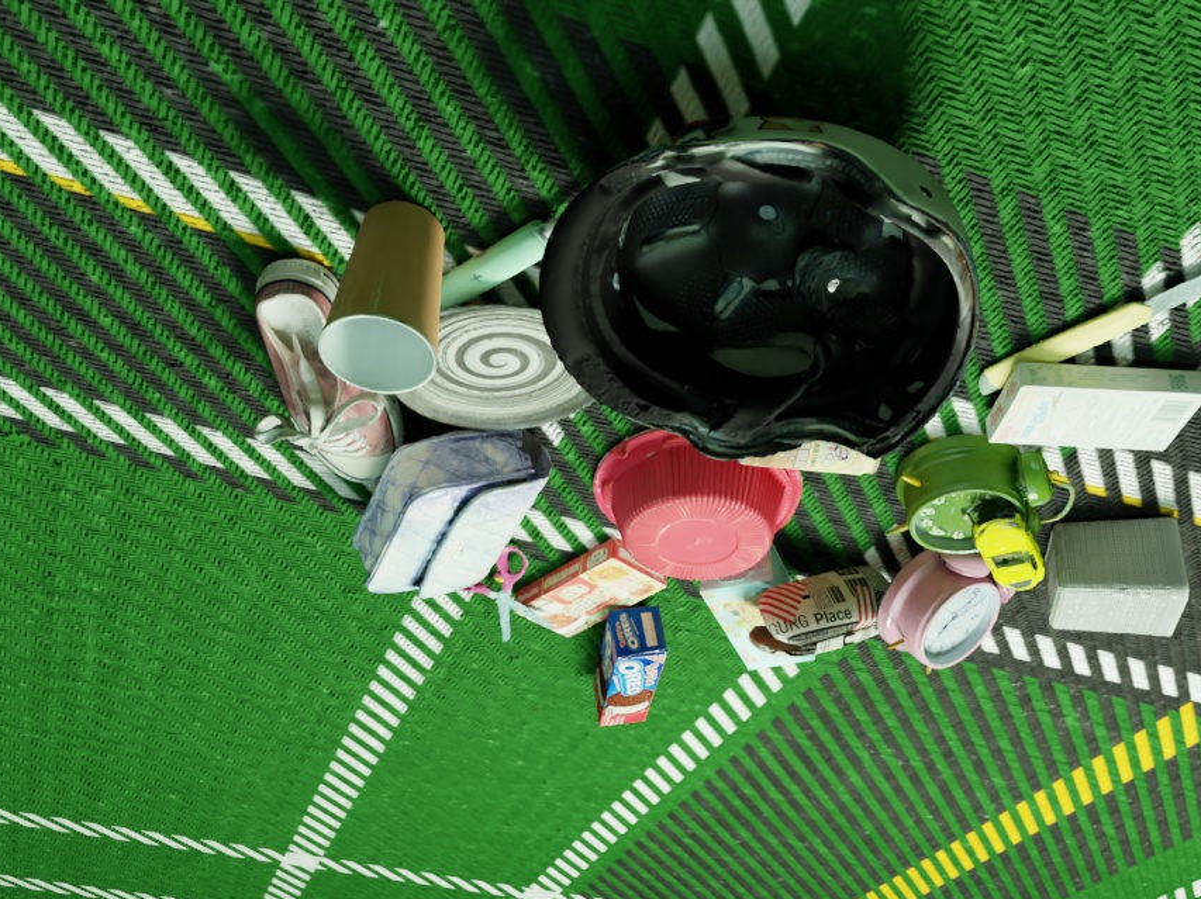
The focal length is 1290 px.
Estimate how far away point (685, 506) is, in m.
1.133
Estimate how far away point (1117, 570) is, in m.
1.179
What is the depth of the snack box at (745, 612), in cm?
130.9
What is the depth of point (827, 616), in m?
1.208
